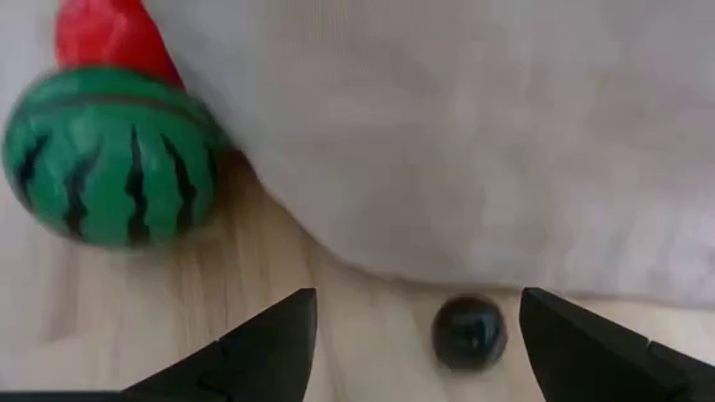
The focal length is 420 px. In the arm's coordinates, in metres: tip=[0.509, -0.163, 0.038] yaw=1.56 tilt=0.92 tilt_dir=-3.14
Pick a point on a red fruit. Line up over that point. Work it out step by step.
Red fruit: pixel (109, 36)
Spot straight below the gripper: (421, 350)
Gap right in the picture: about -0.112 m
Gap up in the picture: about 0.098 m
Picture right, in the arm's axes = (cos(yaw), sin(yaw)) = (cos(1.56), sin(1.56)) = (0.011, 1.000)
Picture up, in the arm's axes = (-sin(yaw), cos(yaw)) = (-1.000, 0.011)
Move = gap right * picture right + gap up * picture up = -0.112 * (0.011, 1.000) + 0.098 * (-1.000, 0.011) = (-0.099, -0.111) m
Goal = tip + move = (0.509, -0.163) + (-0.099, -0.111) = (0.410, -0.274) m
Length of the move = sqrt((-0.099)^2 + (-0.111)^2) = 0.149 m
Already lined up (within 0.02 m)? 0.149 >= 0.02, so no
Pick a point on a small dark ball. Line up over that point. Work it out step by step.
Small dark ball: pixel (468, 325)
Spot straight below the gripper: (421, 350)
Gap right in the picture: about 0.015 m
Gap up in the picture: about 0.003 m
Picture right, in the arm's axes = (cos(yaw), sin(yaw)) = (cos(1.56), sin(1.56)) = (0.011, 1.000)
Picture up, in the arm's axes = (-sin(yaw), cos(yaw)) = (-1.000, 0.011)
Move = gap right * picture right + gap up * picture up = 0.015 * (0.011, 1.000) + 0.003 * (-1.000, 0.011) = (-0.003, 0.015) m
Goal = tip + move = (0.509, -0.163) + (-0.003, 0.015) = (0.506, -0.148) m
Length of the move = sqrt((-0.003)^2 + 0.015^2) = 0.015 m
Already lined up (within 0.02 m)? 0.015 < 0.02, so yes
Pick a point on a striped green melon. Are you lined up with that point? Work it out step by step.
Striped green melon: pixel (112, 145)
Spot straight below the gripper: (421, 350)
Gap right in the picture: about -0.090 m
Gap up in the picture: about 0.043 m
Picture right, in the arm's axes = (cos(yaw), sin(yaw)) = (cos(1.56), sin(1.56)) = (0.011, 1.000)
Picture up, in the arm's axes = (-sin(yaw), cos(yaw)) = (-1.000, 0.011)
Move = gap right * picture right + gap up * picture up = -0.090 * (0.011, 1.000) + 0.043 * (-1.000, 0.011) = (-0.044, -0.090) m
Goal = tip + move = (0.509, -0.163) + (-0.044, -0.090) = (0.465, -0.253) m
Length of the move = sqrt((-0.044)^2 + (-0.090)^2) = 0.100 m
Lined up (within 0.02 m)? 0.100 >= 0.02, so no
